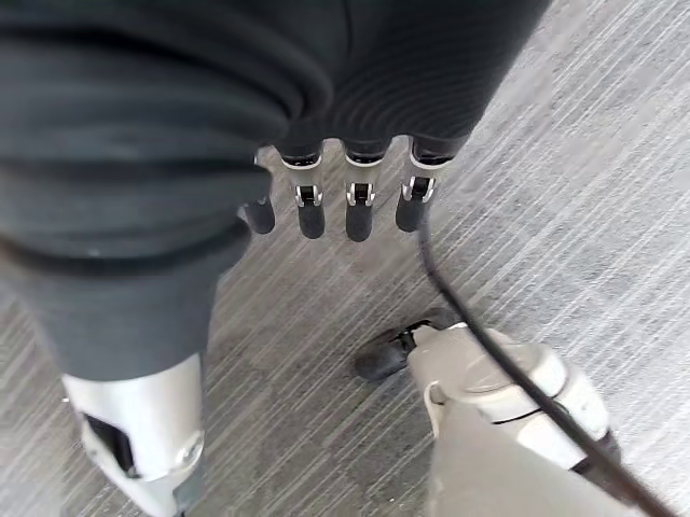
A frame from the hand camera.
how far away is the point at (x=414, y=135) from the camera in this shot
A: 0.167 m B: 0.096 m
B: 0.096 m
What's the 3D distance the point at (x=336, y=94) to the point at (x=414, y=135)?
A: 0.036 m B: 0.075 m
A: 0.036 m
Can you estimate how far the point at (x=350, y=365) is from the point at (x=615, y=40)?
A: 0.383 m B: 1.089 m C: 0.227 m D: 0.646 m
D: 0.646 m
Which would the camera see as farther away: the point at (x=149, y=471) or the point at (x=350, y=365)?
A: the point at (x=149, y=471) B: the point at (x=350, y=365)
B: the point at (x=350, y=365)
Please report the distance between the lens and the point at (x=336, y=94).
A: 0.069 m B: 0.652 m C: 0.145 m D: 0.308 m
A: 0.069 m
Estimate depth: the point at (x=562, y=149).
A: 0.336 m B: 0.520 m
B: 0.520 m
